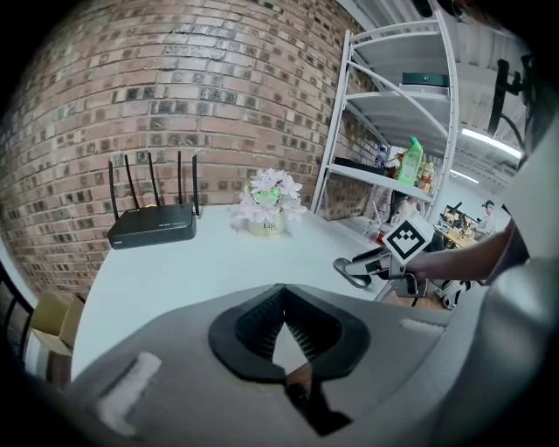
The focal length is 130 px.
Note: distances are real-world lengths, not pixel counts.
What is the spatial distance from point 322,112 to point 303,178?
0.41 m

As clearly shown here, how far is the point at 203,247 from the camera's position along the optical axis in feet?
1.03

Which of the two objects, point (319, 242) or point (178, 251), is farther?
point (319, 242)

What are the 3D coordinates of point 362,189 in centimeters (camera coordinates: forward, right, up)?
(117.5, 79.0, 28.8)

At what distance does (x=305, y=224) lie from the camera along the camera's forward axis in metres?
0.54

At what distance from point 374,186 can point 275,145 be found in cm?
128.2

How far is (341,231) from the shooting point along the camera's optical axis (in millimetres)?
543

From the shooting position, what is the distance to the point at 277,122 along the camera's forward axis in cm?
53.1

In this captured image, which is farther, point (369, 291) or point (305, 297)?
point (369, 291)

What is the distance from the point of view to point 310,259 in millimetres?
352

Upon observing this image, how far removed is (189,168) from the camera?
0.44 metres

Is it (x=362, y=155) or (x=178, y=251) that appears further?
(x=362, y=155)

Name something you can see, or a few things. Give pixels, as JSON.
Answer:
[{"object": "bare brick wall", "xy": [218, 79]}]

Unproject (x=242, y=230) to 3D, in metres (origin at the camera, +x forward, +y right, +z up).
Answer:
(0.421, -0.129, -0.039)

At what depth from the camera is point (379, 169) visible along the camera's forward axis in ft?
1.80

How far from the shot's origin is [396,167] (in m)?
0.59

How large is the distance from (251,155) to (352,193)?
95.2 centimetres

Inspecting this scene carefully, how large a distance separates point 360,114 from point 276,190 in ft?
2.94
